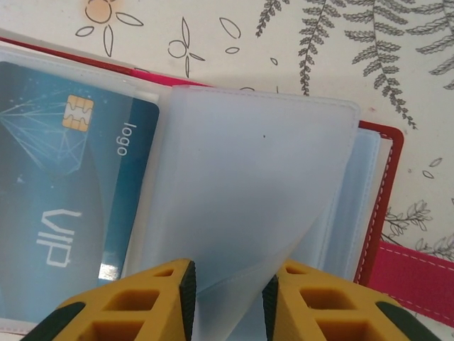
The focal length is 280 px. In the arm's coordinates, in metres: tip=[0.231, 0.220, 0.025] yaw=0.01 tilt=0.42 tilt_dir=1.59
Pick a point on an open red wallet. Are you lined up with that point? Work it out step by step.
Open red wallet: pixel (383, 192)
Going straight down, the gripper lands at: (229, 271)
Offset right in the picture ≈ 0.059 m
Offset up in the picture ≈ 0.024 m
Picture right, in the arm's axes = (cos(yaw), sin(yaw)) = (cos(0.01), sin(0.01)) = (1.000, 0.010)
Picture up, in the arm's axes = (-sin(yaw), cos(yaw)) = (-0.010, 1.000)
Move = offset right × picture right + offset up × picture up = 0.059 × (1.000, 0.010) + 0.024 × (-0.010, 1.000) = (0.059, 0.025) m
Target = tip + move = (0.231, 0.220) + (0.059, 0.025) = (0.290, 0.245) m
Distance to move = √(0.059² + 0.025²) = 0.064 m
Lined up (within 0.02 m)? 0.064 ≥ 0.02, so no
